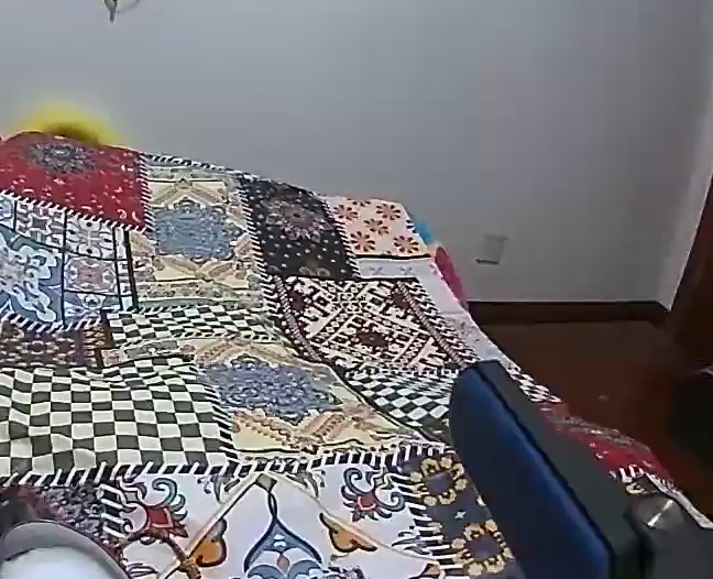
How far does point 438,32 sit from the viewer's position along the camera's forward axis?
1.708 meters

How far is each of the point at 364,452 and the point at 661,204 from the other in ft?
6.987

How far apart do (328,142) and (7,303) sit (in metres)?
1.215

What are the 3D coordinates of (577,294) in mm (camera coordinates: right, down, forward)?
(785, 40, 2310)

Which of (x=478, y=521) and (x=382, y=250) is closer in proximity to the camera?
(x=478, y=521)

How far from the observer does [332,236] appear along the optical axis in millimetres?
979

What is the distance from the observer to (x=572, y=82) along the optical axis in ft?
6.290

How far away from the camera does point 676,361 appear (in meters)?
2.195

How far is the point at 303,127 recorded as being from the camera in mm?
1705

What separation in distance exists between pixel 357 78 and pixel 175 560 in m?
1.499

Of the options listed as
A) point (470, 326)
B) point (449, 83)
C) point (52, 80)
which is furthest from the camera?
point (449, 83)

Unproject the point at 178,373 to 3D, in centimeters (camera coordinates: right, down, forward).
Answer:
(-14.3, 7.1, 54.2)

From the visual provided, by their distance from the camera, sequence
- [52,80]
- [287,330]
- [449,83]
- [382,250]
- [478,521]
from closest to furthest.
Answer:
[478,521], [287,330], [382,250], [52,80], [449,83]

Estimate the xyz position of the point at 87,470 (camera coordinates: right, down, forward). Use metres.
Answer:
(-0.163, 0.120, 0.397)

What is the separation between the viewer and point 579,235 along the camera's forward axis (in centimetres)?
218.8

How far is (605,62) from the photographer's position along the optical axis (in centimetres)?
192.9

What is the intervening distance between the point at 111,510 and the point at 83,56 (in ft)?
4.444

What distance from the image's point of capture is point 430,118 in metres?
1.814

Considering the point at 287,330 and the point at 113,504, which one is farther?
the point at 287,330

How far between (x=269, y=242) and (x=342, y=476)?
0.512 meters

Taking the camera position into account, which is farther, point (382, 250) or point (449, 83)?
point (449, 83)

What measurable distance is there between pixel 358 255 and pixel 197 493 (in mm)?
597

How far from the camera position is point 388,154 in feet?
5.973
